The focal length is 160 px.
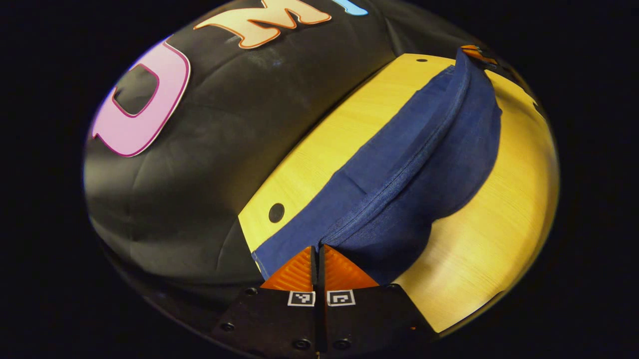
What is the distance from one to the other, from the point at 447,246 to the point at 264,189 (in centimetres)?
43.8

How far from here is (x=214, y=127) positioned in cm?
26.7

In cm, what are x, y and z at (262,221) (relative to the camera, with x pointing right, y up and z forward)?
(-14.4, -11.3, 37.5)

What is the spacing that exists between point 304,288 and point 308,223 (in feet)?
0.728

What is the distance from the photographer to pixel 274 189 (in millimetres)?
404

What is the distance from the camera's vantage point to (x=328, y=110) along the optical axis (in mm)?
428

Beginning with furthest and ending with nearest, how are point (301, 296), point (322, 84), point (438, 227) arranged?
point (322, 84) > point (438, 227) > point (301, 296)

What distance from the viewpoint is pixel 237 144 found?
1.071 feet

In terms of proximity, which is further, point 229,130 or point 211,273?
point 211,273

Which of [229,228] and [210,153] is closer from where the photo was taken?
[210,153]

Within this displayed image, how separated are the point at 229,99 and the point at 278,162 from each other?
0.784 feet

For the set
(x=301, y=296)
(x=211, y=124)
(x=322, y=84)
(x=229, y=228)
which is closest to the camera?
(x=301, y=296)

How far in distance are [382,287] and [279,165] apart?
1.384 feet

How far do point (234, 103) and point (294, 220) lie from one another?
1.012 ft

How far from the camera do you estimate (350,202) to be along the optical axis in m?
0.265

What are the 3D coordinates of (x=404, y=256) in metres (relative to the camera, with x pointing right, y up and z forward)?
(0.112, -0.110, 0.167)

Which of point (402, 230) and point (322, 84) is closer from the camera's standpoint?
point (402, 230)

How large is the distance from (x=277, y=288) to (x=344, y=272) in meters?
0.044

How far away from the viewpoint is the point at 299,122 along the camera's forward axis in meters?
0.395

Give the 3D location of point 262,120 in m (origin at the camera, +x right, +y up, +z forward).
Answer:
(-0.133, 0.163, 0.329)

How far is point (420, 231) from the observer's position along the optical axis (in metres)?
0.172

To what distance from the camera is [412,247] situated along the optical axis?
16.8 centimetres

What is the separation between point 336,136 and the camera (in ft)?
1.245
